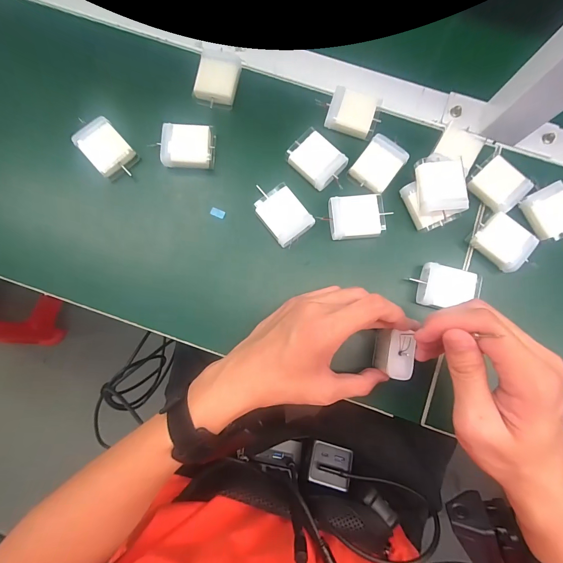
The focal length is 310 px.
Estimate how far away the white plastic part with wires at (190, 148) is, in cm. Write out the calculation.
Edge pixels: (159, 145), (214, 145)
Real span: about 5.6 cm
Apparent span = 214 - 159 = 55 px
Depth = focal length * real span / apparent span = 310 * 5.6 / 55 = 31.6 cm
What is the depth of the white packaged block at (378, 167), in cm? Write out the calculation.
Edge pixels: (394, 142), (362, 186)
Real span: about 5.5 cm
Apparent span = sqrt((394 - 362)^2 + (186 - 142)^2) = 54 px
Depth = focal length * real span / apparent span = 310 * 5.5 / 54 = 31.6 cm
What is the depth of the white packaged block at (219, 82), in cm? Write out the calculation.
Edge pixels: (223, 52), (211, 105)
Real span: about 5.7 cm
Apparent span = sqrt((223 - 211)^2 + (105 - 52)^2) = 54 px
Depth = focal length * real span / apparent span = 310 * 5.7 / 54 = 32.7 cm
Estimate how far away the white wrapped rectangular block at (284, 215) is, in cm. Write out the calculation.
Edge pixels: (264, 194), (299, 237)
Real span: about 5.6 cm
Apparent span = sqrt((299 - 264)^2 + (237 - 194)^2) = 55 px
Depth = focal length * real span / apparent span = 310 * 5.6 / 55 = 31.6 cm
